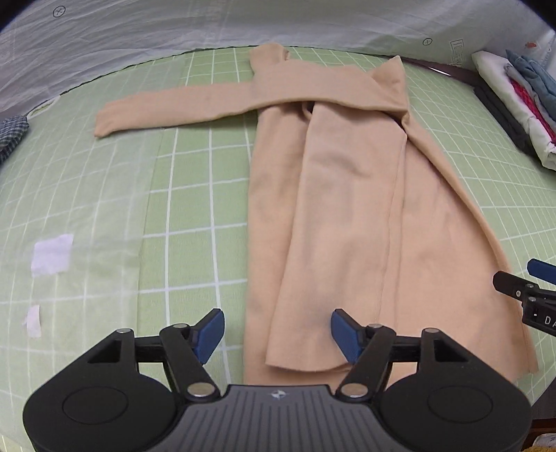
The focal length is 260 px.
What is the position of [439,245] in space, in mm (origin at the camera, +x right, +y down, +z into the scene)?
(152, -8, 209)

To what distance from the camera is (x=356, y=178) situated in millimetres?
224

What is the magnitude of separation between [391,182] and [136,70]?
1.526 feet

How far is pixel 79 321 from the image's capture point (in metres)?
0.158

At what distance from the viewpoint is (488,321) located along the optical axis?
18.3 cm

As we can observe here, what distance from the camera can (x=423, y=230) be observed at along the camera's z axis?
21.4 centimetres

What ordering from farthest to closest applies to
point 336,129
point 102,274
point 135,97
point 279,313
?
point 135,97
point 336,129
point 102,274
point 279,313

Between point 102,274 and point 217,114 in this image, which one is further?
point 217,114

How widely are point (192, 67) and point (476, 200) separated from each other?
1.519 ft

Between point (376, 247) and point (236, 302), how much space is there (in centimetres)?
11.3

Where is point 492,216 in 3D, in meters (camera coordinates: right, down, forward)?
(0.273, -0.047, 0.243)

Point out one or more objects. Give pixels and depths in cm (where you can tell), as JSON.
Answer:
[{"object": "checked garment", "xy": [10, 136]}, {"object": "green grid mat", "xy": [104, 195], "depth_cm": 21.0}]

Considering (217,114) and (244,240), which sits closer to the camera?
(244,240)

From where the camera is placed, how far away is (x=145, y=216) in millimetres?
202

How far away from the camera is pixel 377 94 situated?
267mm

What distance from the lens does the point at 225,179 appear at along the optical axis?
22.5cm

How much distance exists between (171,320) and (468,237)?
0.953ft

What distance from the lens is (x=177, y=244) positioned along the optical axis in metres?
0.194
